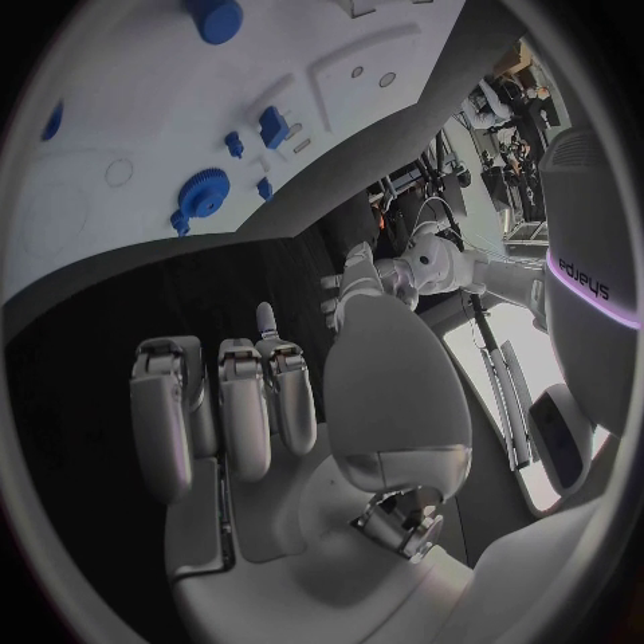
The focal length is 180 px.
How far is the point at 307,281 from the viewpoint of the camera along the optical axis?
1680 mm

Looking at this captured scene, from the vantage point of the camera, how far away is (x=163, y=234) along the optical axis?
0.163 meters

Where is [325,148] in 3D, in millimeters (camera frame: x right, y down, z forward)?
(12, -215, 231)

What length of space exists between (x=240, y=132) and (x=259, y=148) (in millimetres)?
39

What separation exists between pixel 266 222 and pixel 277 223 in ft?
0.223

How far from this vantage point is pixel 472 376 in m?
1.367

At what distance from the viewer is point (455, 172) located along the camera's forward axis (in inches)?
41.65

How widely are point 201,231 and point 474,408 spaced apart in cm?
204.0

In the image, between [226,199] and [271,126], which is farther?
[226,199]

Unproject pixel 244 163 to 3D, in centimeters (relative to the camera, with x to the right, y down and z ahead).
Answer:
(-8.4, -14.7, 16.8)

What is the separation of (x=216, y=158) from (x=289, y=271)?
1.231 meters

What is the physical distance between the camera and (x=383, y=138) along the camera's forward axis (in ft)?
0.957

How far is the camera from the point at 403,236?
2098mm

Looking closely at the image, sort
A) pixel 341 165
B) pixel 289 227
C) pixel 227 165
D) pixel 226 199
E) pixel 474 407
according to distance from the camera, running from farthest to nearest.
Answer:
pixel 474 407 > pixel 289 227 > pixel 341 165 > pixel 226 199 > pixel 227 165

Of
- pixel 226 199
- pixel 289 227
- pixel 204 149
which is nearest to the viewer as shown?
pixel 204 149

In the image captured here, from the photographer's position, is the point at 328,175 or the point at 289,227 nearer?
the point at 328,175

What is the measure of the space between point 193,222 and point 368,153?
0.375 metres

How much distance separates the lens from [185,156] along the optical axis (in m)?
0.104

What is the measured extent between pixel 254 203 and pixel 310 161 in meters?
0.112

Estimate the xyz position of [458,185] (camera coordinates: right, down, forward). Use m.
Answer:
(1.188, -0.917, 1.083)

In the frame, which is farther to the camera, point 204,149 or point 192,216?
point 192,216

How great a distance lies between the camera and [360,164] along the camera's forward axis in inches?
15.00

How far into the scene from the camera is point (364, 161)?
14.66 inches
